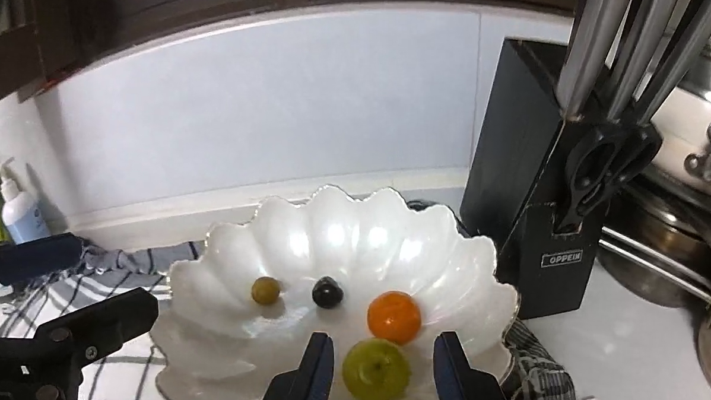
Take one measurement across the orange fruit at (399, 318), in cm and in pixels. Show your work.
Real size ≈ 4.5 cm
Endpoints: (368, 308), (421, 325)
Size in pixels = √((421 - 368)² + (325 - 308)²) = 56 px
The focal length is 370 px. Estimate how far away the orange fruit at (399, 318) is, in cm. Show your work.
Depth = focal length × real size / size in pixels = 370 × 4.5 / 56 = 29.7 cm
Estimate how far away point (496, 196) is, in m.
0.306
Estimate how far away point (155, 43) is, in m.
0.306
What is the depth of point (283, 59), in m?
0.330
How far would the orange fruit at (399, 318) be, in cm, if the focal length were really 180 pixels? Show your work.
Depth = focal length × real size / size in pixels = 180 × 4.5 / 56 = 14.5 cm
